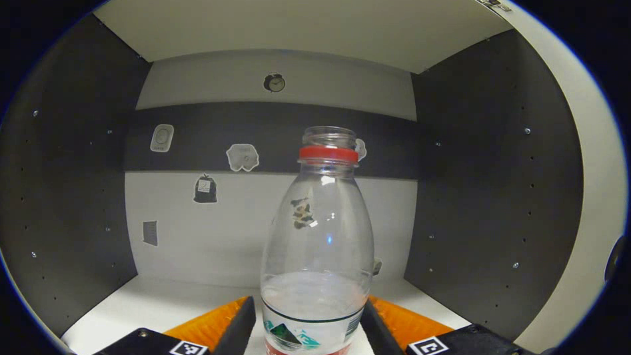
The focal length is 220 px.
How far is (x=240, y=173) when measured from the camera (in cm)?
29.1

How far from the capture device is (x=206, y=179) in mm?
280

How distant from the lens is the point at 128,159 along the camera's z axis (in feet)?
0.815

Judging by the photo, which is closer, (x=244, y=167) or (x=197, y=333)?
(x=197, y=333)

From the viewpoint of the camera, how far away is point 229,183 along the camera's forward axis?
28.8cm

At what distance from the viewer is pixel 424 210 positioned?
32.2 cm

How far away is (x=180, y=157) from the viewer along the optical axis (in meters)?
0.271

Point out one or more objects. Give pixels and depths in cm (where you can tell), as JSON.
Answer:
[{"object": "cabinet", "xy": [68, 193]}, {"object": "bottle", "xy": [315, 266], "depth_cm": 8.6}, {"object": "shelf", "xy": [162, 306], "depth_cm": 18.2}]

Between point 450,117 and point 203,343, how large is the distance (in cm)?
37.7

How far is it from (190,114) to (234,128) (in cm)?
7.8

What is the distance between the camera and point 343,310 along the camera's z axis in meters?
0.084

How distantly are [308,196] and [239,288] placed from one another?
0.972ft

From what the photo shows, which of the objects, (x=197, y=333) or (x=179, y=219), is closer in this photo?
(x=197, y=333)

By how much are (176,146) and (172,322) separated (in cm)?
28.1

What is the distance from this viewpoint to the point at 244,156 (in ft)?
0.957

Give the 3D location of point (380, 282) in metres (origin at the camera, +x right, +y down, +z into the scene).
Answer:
(0.123, 0.216, 0.334)

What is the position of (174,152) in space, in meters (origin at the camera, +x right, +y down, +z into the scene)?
(-0.211, -0.049, 0.269)

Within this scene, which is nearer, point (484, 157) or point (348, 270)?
point (348, 270)
